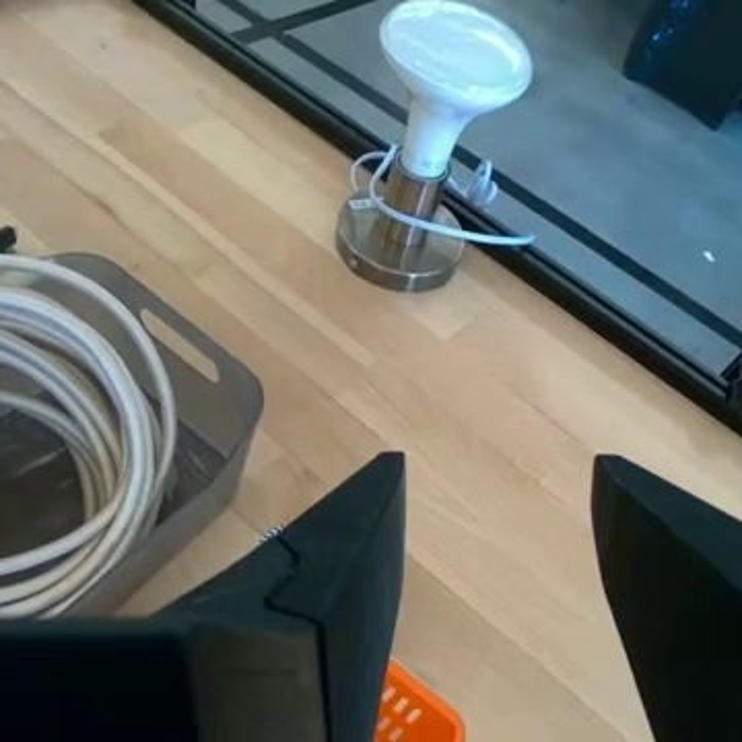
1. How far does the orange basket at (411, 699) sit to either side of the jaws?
Maybe 0.9in to the left.
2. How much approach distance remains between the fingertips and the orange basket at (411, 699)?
4.5in along the approach axis.
